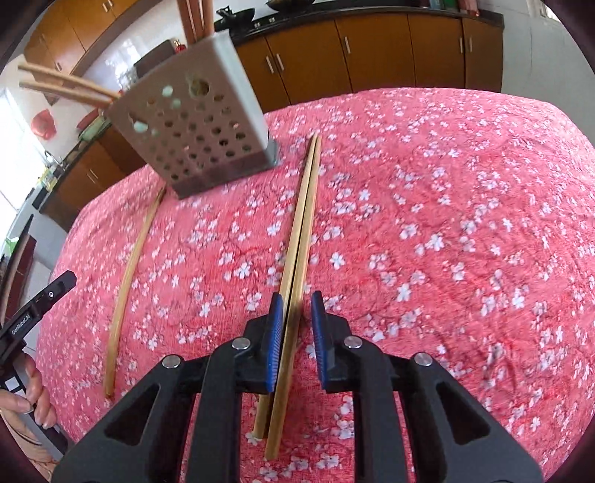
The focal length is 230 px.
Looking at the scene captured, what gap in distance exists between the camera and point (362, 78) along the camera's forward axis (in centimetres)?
105.4

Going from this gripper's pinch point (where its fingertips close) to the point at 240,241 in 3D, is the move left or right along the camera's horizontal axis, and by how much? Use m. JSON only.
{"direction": "left", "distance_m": 0.046}

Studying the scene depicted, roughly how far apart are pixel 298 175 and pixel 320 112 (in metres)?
0.127

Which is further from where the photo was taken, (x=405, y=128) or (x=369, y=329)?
(x=405, y=128)

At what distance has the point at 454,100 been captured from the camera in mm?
220

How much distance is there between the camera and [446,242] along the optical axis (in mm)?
127

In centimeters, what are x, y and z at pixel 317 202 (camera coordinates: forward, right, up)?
(17.8, 1.6, 3.1)

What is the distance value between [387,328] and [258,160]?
0.187 meters

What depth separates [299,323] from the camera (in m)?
0.129

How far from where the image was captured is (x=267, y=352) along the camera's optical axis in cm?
7.0

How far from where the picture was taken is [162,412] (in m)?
0.038

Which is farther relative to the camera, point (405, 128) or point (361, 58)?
point (361, 58)

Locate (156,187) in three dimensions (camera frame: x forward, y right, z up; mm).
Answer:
(289, -209, 81)

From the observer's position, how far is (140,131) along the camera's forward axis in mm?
164

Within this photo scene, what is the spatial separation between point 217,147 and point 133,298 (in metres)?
0.172

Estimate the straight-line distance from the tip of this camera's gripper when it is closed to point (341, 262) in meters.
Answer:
0.039

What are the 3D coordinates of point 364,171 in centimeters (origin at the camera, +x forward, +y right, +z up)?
(18.3, 5.8, 6.0)

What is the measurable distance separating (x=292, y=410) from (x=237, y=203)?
6.84 inches

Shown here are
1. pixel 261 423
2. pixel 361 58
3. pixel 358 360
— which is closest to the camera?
pixel 358 360

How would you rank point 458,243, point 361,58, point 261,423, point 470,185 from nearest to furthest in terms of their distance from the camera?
point 261,423
point 458,243
point 470,185
point 361,58

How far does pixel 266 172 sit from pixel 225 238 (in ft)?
0.264

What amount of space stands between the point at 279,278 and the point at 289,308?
2.5 cm

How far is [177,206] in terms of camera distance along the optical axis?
23.9 cm

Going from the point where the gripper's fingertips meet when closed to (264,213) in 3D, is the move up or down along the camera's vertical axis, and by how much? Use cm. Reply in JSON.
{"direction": "up", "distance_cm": 6.0}

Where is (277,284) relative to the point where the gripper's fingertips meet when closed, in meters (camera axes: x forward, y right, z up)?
(0.020, -0.014, 0.009)

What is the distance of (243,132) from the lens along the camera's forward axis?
0.619 feet

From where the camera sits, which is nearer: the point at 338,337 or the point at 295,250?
the point at 338,337
